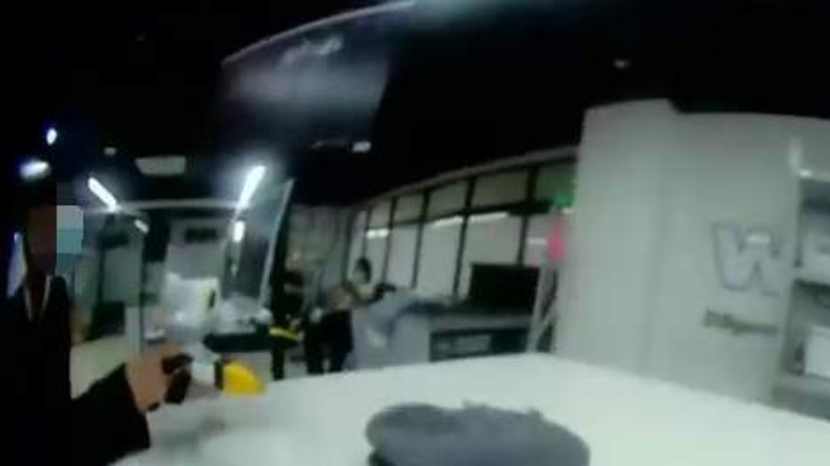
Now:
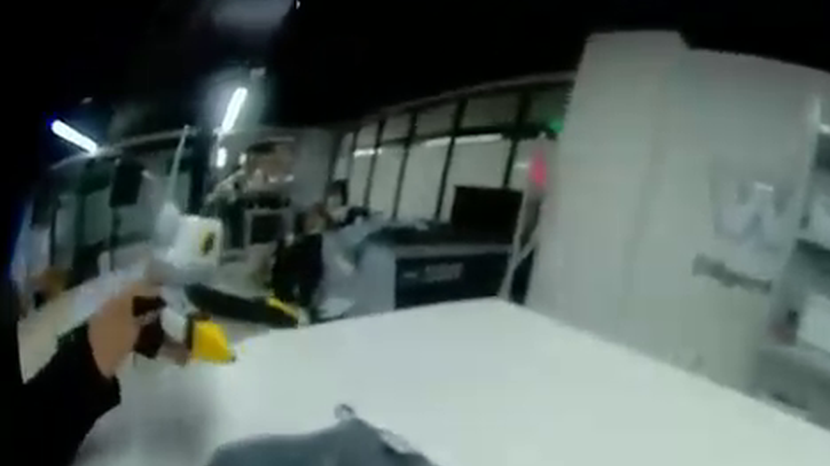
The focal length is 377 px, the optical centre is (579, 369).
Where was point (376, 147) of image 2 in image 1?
[390, 228]
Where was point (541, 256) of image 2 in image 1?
[562, 325]
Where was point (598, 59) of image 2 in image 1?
[598, 131]
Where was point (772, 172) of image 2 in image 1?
[765, 221]
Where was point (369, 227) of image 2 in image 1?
[399, 302]
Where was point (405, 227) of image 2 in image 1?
[431, 302]
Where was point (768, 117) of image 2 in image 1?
[755, 170]
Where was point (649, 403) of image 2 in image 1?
[685, 411]
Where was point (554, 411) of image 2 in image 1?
[614, 417]
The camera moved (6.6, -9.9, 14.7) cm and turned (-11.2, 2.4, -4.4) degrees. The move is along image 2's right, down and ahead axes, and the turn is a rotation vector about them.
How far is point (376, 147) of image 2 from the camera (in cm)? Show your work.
In image 1: (390, 228)
Lens distortion: too large to triangulate
Depth by eye: about 408.4 cm
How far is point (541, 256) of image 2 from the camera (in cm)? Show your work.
In image 1: (562, 325)
Lens distortion: small
Without the rotation = (562, 325) rotated by (11.2, -2.4, 4.4) degrees = (552, 245)
Parallax in x = 552 - 541 = 11 px
Pixels from centre = 552 - 579 = -27 px
Depth = (focal length * move right - pixels from centre * move ahead) / parallax = (377 * 6.6 - (-27) * 14.7) / 11 = (2488.2 - (-396.9)) / 11 = 2885.1 / 11 = 262.3 cm
